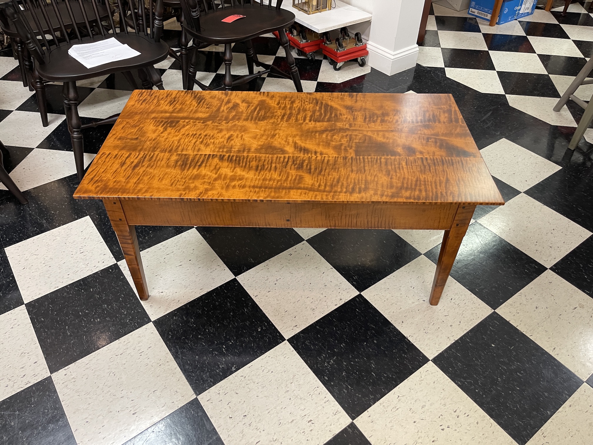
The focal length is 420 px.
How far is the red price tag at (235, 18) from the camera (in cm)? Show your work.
Edge pixels: (221, 21), (245, 16)
Physical span ≈ 13.2 cm
Span in the image = sqrt((245 - 221)^2 + (21 - 16)^2) = 25 px
Depth = focal length * physical span / span in the image = 420 * 13.2 / 25 = 221.8 cm
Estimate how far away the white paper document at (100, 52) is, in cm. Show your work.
Edge pixels: (68, 50), (140, 53)
Physical span ≈ 33.1 cm
Span in the image = sqrt((140 - 68)^2 + (53 - 50)^2) = 72 px
Depth = focal length * physical span / span in the image = 420 * 33.1 / 72 = 193.1 cm
